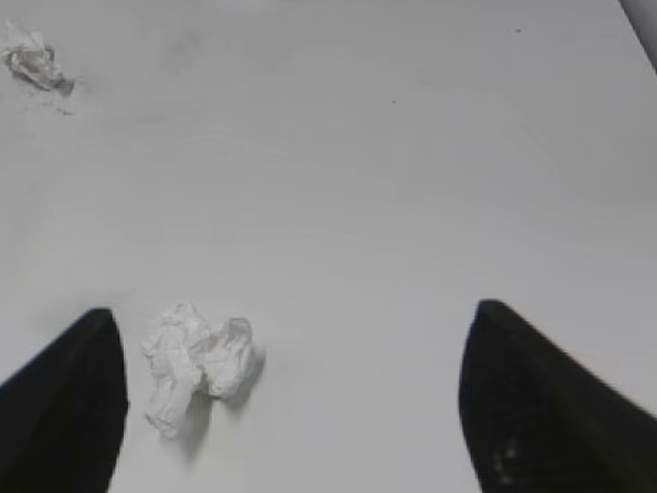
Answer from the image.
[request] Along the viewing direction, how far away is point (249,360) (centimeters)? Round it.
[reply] 34 centimeters
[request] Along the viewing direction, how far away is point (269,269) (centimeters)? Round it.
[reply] 39 centimeters
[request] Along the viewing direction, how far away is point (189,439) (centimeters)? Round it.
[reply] 33 centimeters
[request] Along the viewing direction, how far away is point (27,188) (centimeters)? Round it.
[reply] 42 centimeters
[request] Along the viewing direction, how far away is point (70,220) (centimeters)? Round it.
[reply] 40 centimeters
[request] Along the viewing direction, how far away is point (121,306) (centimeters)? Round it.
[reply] 37 centimeters
